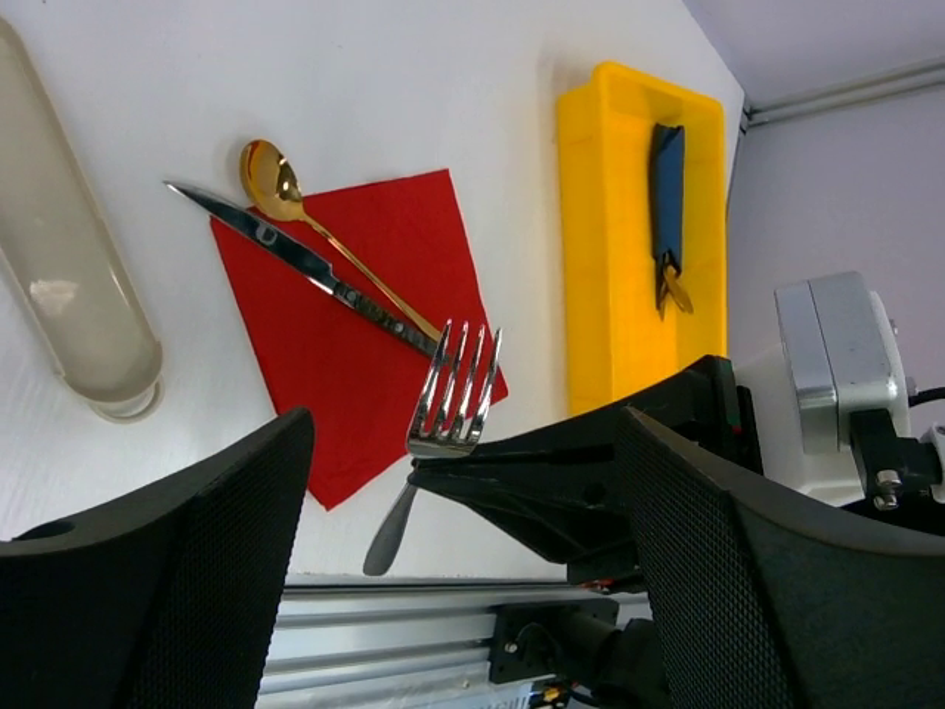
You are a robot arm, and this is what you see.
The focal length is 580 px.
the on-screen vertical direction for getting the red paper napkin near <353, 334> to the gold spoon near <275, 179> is up
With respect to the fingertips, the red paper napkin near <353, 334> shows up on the left side of the frame.
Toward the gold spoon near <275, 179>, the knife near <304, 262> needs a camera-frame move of 0.3 inches to the left, 1.7 inches up and 1.3 inches back.
